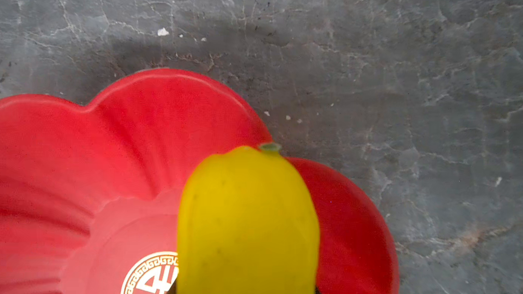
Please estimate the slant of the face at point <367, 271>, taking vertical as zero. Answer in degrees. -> Approximately 44°
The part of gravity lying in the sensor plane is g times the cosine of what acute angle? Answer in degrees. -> Approximately 83°
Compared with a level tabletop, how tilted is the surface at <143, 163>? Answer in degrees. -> Approximately 38°
